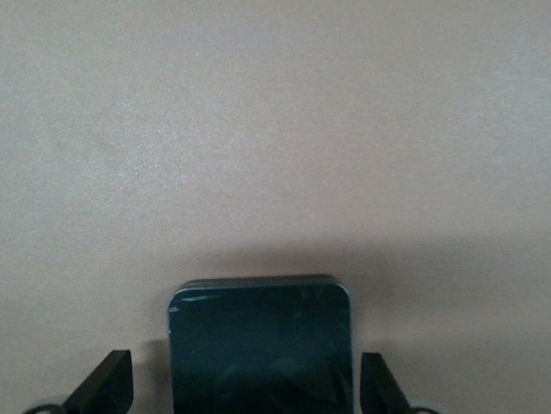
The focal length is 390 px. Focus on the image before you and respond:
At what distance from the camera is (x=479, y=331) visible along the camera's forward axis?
6.63 inches

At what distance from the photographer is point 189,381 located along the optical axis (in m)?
0.150

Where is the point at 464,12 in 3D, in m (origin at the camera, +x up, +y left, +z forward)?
(0.084, -0.082, 0.170)

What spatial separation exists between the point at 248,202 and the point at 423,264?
8.0 centimetres

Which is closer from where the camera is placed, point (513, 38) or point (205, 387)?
point (205, 387)

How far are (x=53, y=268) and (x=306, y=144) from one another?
0.393 feet

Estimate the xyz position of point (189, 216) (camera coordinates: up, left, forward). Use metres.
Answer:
(-0.004, 0.036, 0.166)

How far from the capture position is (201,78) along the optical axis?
16.7cm

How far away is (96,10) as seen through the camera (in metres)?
0.166

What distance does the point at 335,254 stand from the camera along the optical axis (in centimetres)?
16.7

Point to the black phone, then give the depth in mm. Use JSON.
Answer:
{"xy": [261, 371], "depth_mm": 152}

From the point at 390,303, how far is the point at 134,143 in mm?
129

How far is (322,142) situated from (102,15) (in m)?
0.108

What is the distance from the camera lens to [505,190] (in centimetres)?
17.0

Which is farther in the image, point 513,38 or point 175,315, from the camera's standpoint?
point 513,38

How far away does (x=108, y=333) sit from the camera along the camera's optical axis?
16.4 cm

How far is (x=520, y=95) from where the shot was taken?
6.71 inches
